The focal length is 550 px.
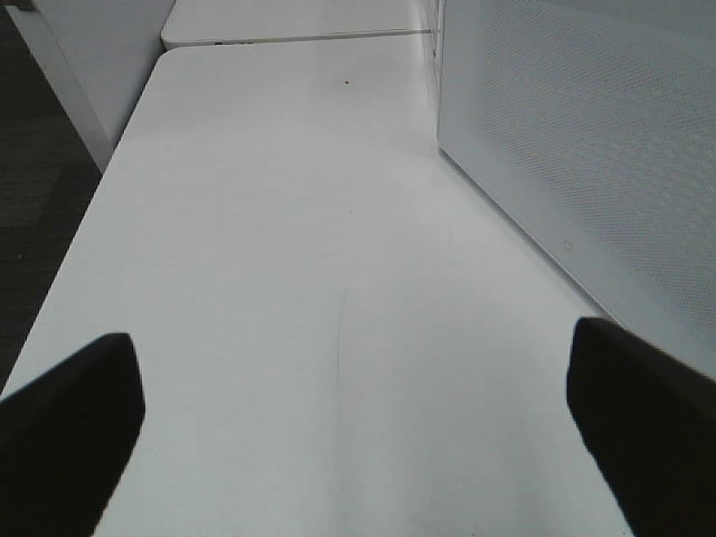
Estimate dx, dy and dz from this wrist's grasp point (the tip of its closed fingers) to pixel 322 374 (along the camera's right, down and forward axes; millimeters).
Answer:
(-23, 59, 265)

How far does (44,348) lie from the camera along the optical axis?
0.421 meters

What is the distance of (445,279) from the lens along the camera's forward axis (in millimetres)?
433

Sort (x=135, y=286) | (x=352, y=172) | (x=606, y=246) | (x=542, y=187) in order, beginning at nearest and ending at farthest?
(x=606, y=246), (x=542, y=187), (x=135, y=286), (x=352, y=172)

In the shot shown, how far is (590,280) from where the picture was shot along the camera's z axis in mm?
404

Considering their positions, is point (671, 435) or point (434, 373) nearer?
point (671, 435)

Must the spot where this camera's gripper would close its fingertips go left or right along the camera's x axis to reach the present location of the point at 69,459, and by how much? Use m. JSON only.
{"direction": "left", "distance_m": 0.048}

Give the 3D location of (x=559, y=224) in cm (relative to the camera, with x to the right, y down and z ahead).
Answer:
(15.0, -1.5, 40.8)

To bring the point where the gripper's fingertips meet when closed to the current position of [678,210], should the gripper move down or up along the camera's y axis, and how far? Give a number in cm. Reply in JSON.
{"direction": "up", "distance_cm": 5.0}

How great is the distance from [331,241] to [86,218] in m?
0.233

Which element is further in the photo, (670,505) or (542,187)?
(542,187)

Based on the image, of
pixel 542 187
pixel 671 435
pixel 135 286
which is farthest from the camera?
pixel 135 286

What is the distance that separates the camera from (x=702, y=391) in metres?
0.088

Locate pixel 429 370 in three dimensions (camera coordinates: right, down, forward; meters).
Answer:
(0.050, 0.087, 0.382)

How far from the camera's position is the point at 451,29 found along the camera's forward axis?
0.441 m

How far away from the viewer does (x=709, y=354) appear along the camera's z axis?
1.057 feet

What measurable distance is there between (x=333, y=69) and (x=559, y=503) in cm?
50.2

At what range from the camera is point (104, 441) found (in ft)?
0.347

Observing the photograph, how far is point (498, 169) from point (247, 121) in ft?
0.921

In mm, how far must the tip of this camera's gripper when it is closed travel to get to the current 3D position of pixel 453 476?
246

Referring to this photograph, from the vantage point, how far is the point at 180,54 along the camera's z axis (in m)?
0.700

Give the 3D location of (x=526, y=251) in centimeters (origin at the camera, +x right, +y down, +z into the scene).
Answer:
(13.7, 0.6, 44.5)

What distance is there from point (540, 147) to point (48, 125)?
1.834m

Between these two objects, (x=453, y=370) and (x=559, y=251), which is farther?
(x=559, y=251)

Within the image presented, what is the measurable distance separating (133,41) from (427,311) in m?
0.484

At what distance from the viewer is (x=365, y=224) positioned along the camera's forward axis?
0.479m

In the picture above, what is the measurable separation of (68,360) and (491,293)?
35.4 centimetres
